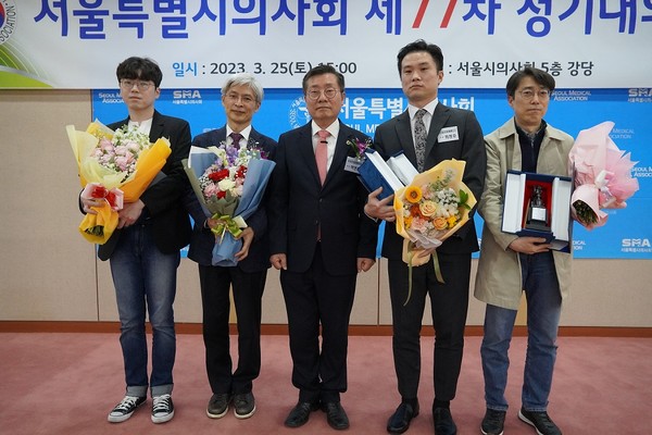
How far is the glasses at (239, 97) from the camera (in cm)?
241.3
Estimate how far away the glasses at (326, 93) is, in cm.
231.4
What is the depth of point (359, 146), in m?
2.21
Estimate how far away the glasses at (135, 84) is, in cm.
236.3
